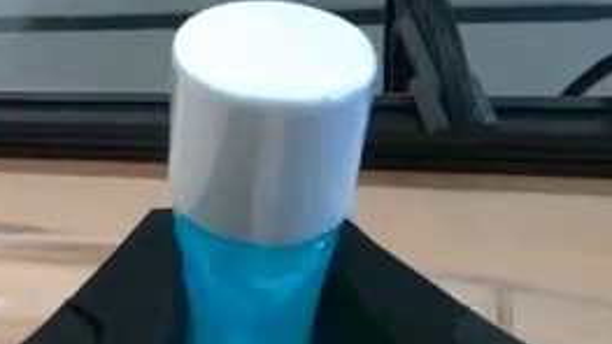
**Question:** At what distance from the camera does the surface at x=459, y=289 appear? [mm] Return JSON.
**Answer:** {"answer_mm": 241}

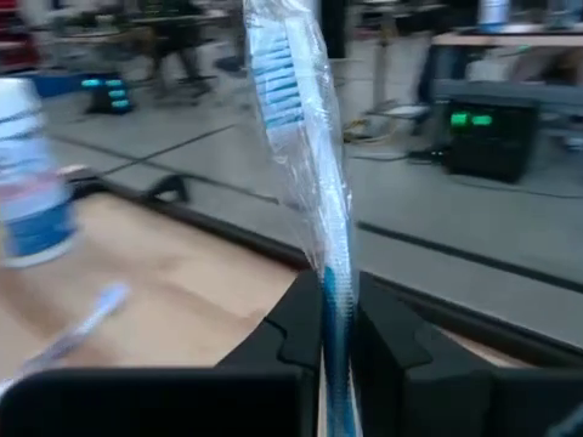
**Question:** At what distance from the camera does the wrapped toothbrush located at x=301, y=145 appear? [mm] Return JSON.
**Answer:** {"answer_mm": 100}

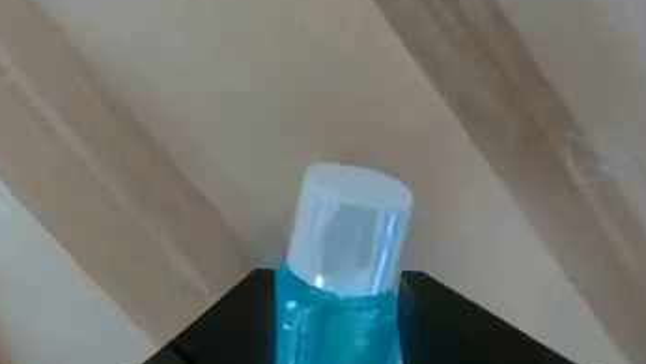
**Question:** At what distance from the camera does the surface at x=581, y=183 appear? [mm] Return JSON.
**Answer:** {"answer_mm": 136}

